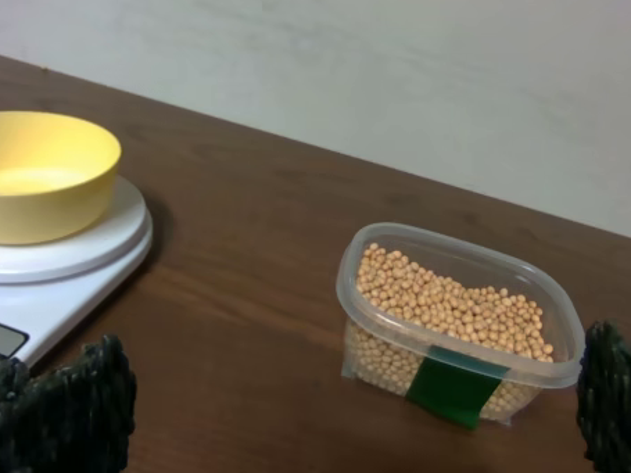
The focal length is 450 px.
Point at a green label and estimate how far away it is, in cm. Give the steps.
Pixel: (451, 390)
Edges: (420, 366), (487, 399)
Apparent size = √((487 − 420)² + (399 − 366)²) = 75 px
Real size ≈ 4.6 cm
Depth = focal length × real size / apparent size = 450 × 4.6 / 75 = 27.6 cm
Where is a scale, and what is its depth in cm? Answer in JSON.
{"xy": [0, 298], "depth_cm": 26.6}
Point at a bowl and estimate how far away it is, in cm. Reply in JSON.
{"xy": [13, 168], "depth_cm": 33.2}
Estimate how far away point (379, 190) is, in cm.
54.1
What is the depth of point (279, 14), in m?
0.54
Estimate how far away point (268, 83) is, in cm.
58.2
